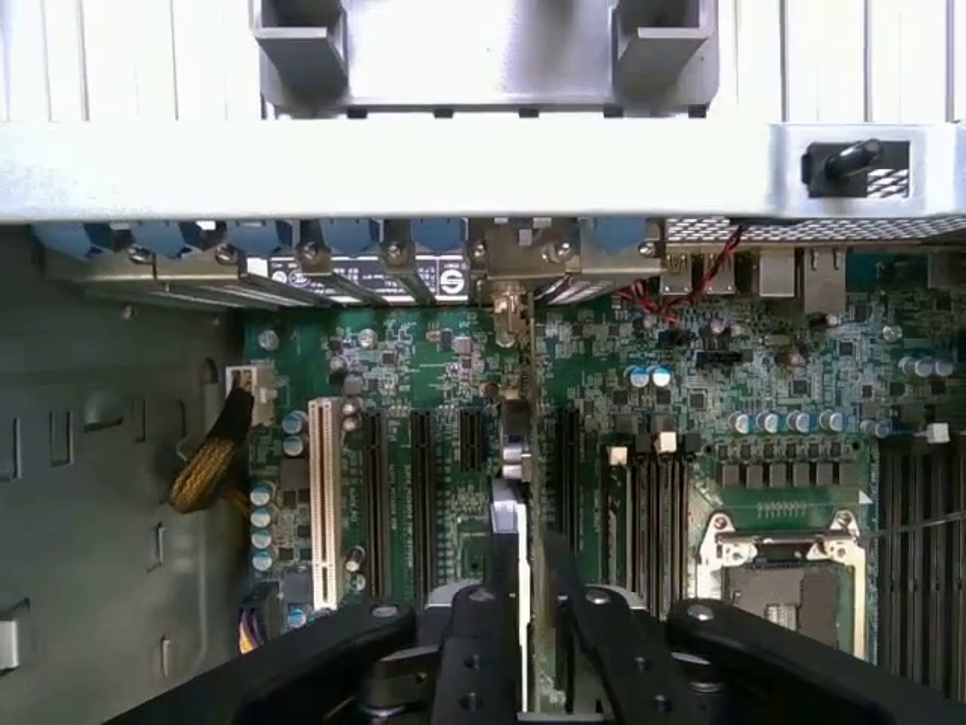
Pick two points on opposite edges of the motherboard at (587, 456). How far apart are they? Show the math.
Real size ~ 27.6 cm
Opposite edges: (249, 456), (882, 456)
Size in pixels = 882 - 249 = 633 px
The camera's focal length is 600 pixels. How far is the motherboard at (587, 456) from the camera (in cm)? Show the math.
Distance from the camera = focal length * real size / size in pixels = 600 * 27.6 / 633 = 26.2 cm
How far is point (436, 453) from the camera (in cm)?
25.4
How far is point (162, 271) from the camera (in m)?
0.141
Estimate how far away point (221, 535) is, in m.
0.238
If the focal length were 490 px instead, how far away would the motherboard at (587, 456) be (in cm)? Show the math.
Distance from the camera = focal length * real size / size in pixels = 490 * 27.6 / 633 = 21.4 cm
